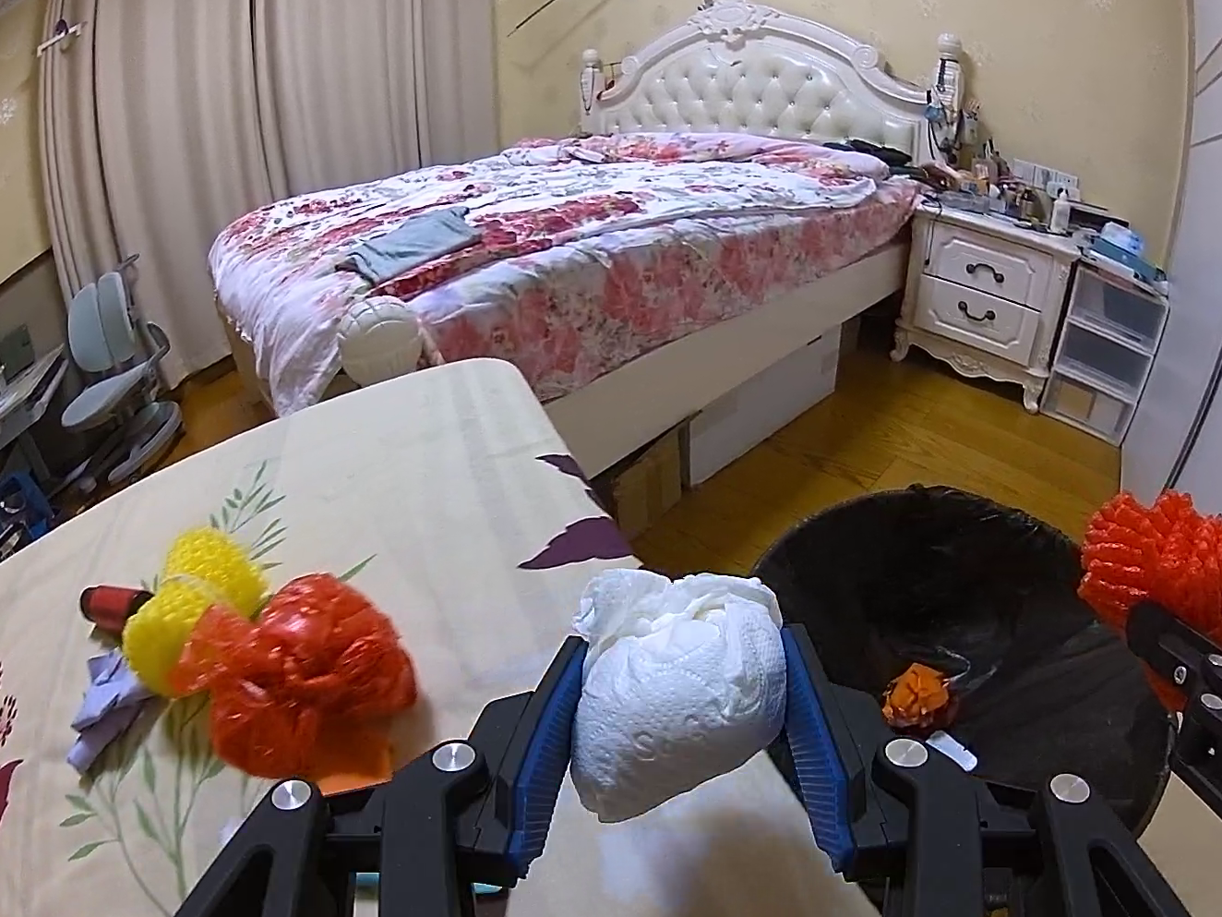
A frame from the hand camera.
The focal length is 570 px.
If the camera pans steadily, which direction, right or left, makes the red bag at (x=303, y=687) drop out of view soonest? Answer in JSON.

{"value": "right"}

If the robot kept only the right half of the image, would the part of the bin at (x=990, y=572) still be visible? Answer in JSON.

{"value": "yes"}

